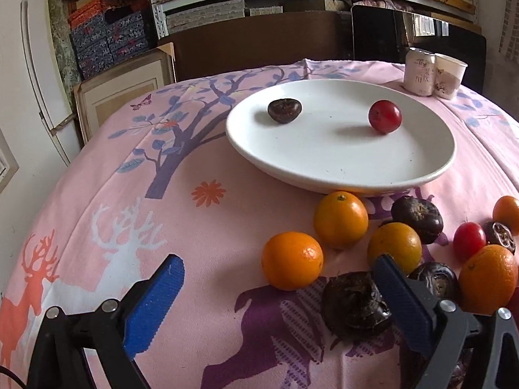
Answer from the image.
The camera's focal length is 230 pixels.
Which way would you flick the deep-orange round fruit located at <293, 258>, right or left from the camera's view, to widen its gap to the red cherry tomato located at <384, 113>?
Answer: Left.
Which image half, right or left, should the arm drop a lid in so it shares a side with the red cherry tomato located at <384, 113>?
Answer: Right.
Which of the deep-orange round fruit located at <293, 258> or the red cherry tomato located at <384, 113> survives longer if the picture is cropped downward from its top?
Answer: The deep-orange round fruit.
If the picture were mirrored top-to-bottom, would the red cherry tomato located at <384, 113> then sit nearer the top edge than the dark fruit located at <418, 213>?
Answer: No.
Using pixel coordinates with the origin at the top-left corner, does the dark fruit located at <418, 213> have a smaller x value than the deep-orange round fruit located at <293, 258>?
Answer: No.
